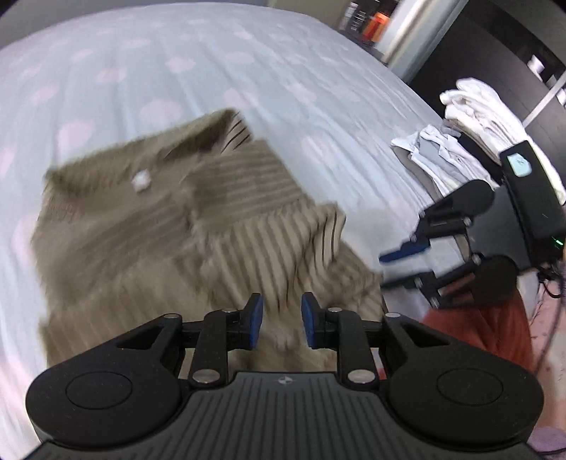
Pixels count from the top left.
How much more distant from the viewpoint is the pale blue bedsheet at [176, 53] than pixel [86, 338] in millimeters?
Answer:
266
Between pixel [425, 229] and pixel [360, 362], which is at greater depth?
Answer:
pixel [425, 229]
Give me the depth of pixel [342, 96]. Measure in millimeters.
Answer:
516
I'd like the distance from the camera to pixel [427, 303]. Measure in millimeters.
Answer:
311
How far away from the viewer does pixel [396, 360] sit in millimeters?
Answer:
74
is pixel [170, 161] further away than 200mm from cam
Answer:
Yes
